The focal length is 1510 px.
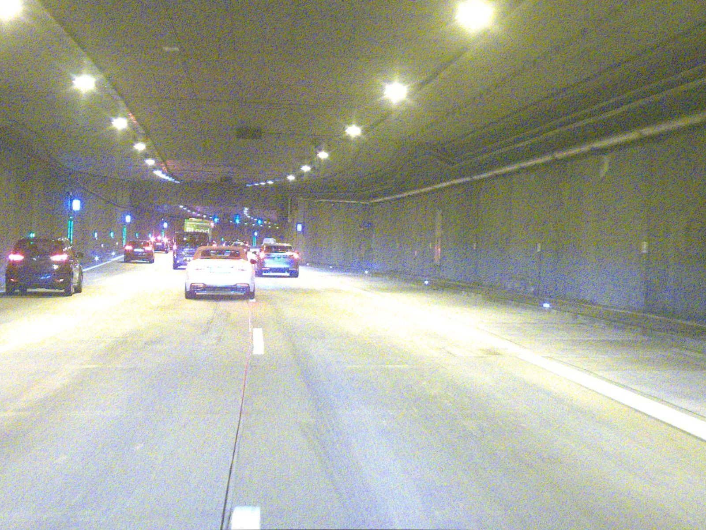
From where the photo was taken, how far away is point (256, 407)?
45.0 feet

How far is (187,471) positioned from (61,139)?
54.8 m

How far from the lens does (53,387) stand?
1549 cm

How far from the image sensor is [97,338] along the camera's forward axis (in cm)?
2291

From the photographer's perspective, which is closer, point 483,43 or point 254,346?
point 254,346

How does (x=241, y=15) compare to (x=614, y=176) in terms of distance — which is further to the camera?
(x=614, y=176)

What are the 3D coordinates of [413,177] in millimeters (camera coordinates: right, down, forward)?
(2643, -3795, 66182)

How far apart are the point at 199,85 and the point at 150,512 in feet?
90.4

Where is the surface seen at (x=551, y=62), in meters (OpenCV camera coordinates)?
(3.68, -3.72, 28.12)

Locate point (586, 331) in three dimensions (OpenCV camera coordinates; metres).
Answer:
(3.85, 1.09, 25.00)

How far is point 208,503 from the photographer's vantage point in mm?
8697

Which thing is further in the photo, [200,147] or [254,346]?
[200,147]

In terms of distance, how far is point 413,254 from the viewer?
2684 inches

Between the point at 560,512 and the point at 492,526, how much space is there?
491 millimetres

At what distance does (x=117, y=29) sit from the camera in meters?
26.0

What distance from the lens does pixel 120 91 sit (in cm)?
3755

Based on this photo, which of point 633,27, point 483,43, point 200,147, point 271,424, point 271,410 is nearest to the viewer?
point 271,424

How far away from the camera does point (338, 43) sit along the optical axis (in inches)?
1050

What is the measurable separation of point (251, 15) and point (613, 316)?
360 inches

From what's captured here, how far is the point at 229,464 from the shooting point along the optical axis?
33.5 feet

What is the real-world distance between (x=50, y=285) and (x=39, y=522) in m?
32.0

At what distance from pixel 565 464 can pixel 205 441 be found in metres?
2.76

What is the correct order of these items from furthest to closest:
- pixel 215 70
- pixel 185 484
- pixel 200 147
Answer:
pixel 200 147 → pixel 215 70 → pixel 185 484
